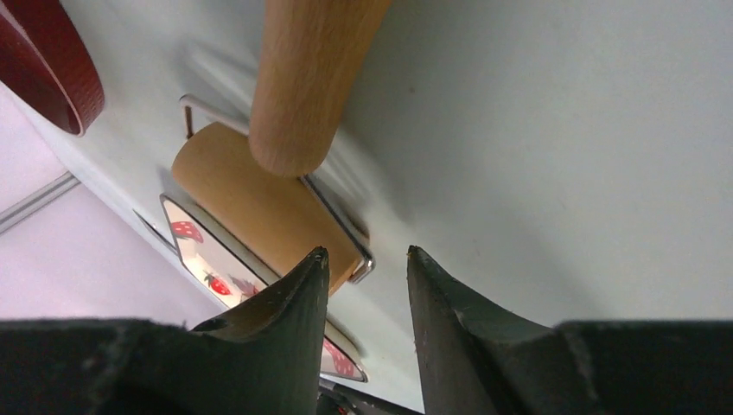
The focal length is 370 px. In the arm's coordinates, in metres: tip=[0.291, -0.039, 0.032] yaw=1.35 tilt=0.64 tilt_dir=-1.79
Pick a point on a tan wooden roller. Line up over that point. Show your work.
Tan wooden roller: at (263, 205)
Where the gripper would land: (397, 219)
Gap right in the image ≈ -0.051 m
Gap up in the image ≈ 0.001 m
Image right, in the arm's axes = (cos(yaw), sin(yaw)) = (cos(1.35), sin(1.35)) = (0.219, 0.976)
Image up, in the arm's axes = (-sin(yaw), cos(yaw)) = (-0.976, 0.219)
Move = gap right × image right + gap up × image up = -0.051 × (0.219, 0.976) + 0.001 × (-0.976, 0.219) = (-0.012, -0.050) m
New position = tip + move = (0.291, -0.039) + (-0.012, -0.050) = (0.279, -0.089) m
Length of the move = √((-0.012)² + (-0.050)²) = 0.051 m
Lined up to begin with (within 0.02 m)? 0.051 ≥ 0.02, so no
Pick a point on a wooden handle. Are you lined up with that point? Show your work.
Wooden handle: at (319, 30)
Where the gripper would land: (397, 219)
Gap right in the image ≈ -0.010 m
Gap up in the image ≈ 0.088 m
Image right, in the arm's axes = (cos(yaw), sin(yaw)) = (cos(1.35), sin(1.35)) = (0.219, 0.976)
Image up, in the arm's axes = (-sin(yaw), cos(yaw)) = (-0.976, 0.219)
Move = gap right × image right + gap up × image up = -0.010 × (0.219, 0.976) + 0.088 × (-0.976, 0.219) = (-0.088, 0.010) m
New position = tip + move = (0.291, -0.039) + (-0.088, 0.010) = (0.203, -0.029) m
Length of the move = √((-0.088)² + 0.010²) = 0.089 m
Lined up (within 0.02 m)? 0.089 ≥ 0.02, so no
